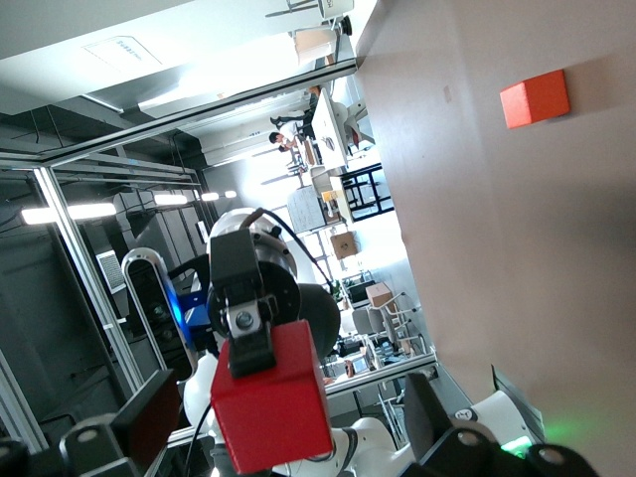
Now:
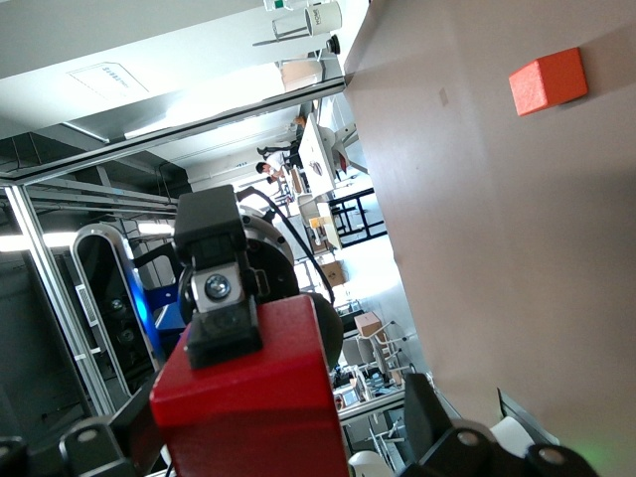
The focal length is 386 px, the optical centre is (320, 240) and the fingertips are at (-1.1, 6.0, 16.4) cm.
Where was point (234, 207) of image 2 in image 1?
[252, 252]
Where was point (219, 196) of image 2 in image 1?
[240, 241]
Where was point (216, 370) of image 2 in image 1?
[247, 380]
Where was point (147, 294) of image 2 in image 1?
[179, 299]
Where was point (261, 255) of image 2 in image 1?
[270, 273]
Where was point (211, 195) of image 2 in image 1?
[235, 241]
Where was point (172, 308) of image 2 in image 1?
[199, 309]
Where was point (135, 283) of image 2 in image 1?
[170, 291]
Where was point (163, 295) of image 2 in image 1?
[192, 299]
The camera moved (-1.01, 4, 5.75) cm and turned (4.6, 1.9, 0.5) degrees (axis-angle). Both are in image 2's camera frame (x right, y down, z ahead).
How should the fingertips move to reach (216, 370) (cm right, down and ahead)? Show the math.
Match in image 1: (247, 380)
Lens distortion: small
With the camera's turn undone = (247, 380) rotated by (-4.6, -1.9, -0.5) degrees = (232, 418)
Disparity in y = 418 - 370 = 48 px
Pixels from centre = 418 - 240 = 178 px
Depth = (focal length * move down - pixels from centre * move ahead) / disparity = (386 * 4 - 178 * 5.75) / 48 = (1544 - 1023.5) / 48 = 520.5 / 48 = 10.8 cm
Right of the camera = (x - centre x) * depth / focal length = (216 - 320) * 10.8 / 386 = -2.9 cm
Down from the camera = (y - centre y) * depth / focal length = (370 - 240) * 10.8 / 386 = 3.6 cm
From the fingertips = (right, down, depth) - fingertips = (-2.9, 3.6, 10.8) - (-1.1, 6.0, 16.4) = (-1.8, -2.4, -5.6) cm
Between the fingers? no
